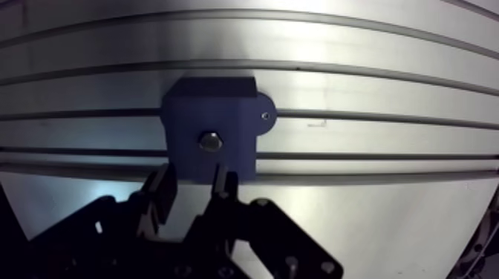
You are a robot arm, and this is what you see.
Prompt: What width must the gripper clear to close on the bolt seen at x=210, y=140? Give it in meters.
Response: 0.019 meters

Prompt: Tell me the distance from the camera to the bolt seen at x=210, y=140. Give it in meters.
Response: 0.227 meters

